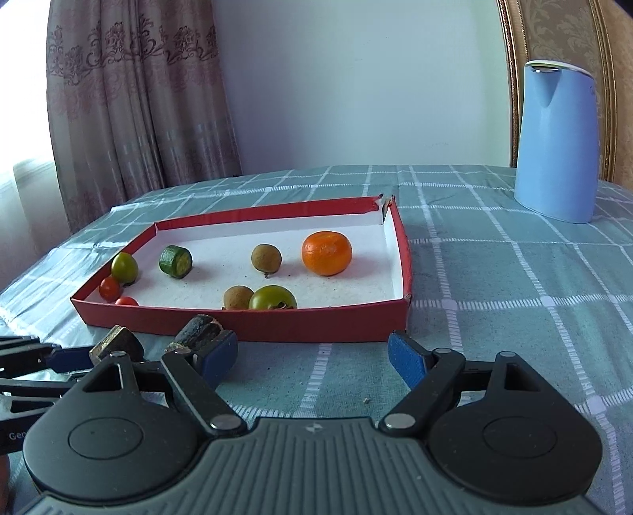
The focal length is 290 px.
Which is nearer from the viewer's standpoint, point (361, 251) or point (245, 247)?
point (361, 251)

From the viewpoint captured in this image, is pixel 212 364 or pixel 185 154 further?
pixel 185 154

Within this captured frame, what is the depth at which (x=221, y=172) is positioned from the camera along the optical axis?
1.37 metres

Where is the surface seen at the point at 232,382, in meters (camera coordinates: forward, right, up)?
(0.175, -0.052, -0.076)

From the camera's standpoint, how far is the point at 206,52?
1.09m

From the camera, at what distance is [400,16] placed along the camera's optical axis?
741mm

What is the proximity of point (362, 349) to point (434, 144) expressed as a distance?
99.1 centimetres

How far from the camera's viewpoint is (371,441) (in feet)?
0.17

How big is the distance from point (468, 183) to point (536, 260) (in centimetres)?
26.7

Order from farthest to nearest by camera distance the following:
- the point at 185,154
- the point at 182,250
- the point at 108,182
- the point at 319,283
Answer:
the point at 185,154 → the point at 108,182 → the point at 182,250 → the point at 319,283

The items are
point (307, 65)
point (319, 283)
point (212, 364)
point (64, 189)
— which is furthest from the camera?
point (307, 65)

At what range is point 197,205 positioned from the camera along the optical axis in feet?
1.74

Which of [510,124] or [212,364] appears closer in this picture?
[212,364]

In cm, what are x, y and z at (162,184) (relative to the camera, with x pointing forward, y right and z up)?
(105.3, -60.7, 31.8)

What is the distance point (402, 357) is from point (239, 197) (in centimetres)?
48.1

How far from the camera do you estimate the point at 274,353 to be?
19.4 cm

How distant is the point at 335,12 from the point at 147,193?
0.95 meters

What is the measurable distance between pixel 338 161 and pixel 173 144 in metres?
0.68

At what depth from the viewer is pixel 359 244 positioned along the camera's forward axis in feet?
1.00

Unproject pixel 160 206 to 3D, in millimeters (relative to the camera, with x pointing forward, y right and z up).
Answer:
(577, -332, 125)

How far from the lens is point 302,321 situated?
0.18m

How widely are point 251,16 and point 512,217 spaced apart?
4.358 ft

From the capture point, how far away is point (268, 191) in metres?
0.53
